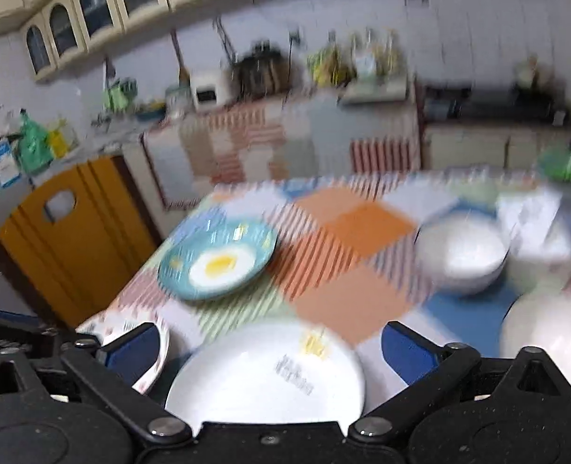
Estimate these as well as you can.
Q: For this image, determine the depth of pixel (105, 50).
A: 1.90 metres
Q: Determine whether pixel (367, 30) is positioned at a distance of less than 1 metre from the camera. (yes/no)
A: no
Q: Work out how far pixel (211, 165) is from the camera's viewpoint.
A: 1.66 metres
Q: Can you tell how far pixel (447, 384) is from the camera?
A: 0.07 metres
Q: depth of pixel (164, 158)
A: 1.73 metres
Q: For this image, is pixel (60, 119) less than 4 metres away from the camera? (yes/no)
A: yes
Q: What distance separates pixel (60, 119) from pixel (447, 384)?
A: 2.80 metres
